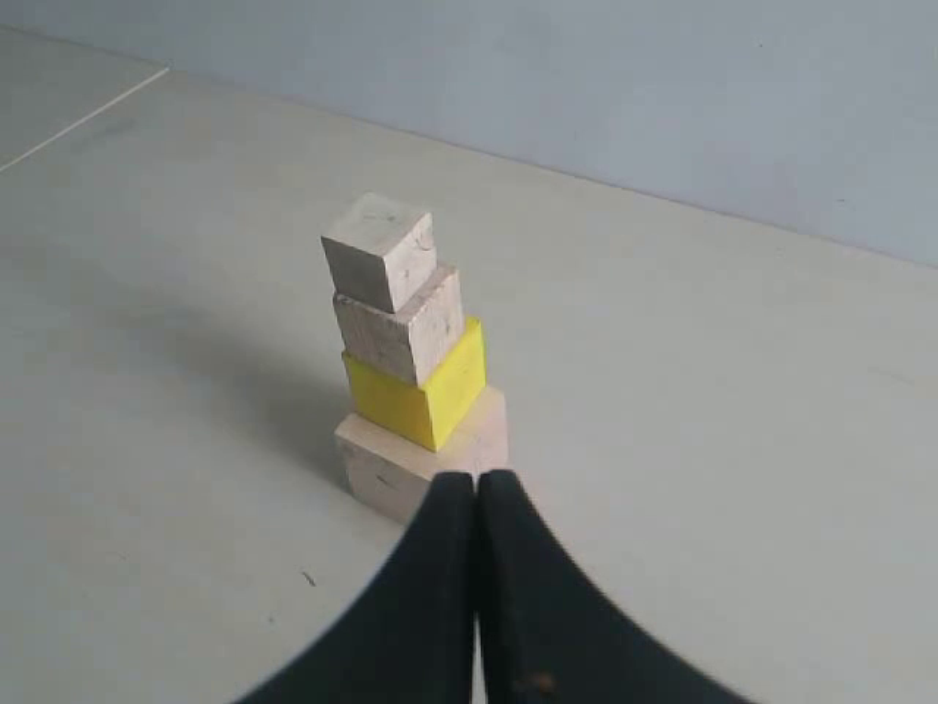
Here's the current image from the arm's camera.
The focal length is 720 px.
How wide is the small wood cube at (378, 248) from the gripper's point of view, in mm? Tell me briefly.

The physical width of the small wood cube at (378, 248) comes out to 57 mm.

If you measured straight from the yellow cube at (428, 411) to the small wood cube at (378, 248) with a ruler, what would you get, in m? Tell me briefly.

Straight-line distance, the yellow cube at (428, 411) to the small wood cube at (378, 248): 0.110 m.

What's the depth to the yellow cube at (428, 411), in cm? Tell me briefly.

The yellow cube at (428, 411) has a depth from the camera of 40.7 cm.

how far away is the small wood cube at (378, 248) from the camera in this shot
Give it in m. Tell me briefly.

The depth of the small wood cube at (378, 248) is 0.341 m.

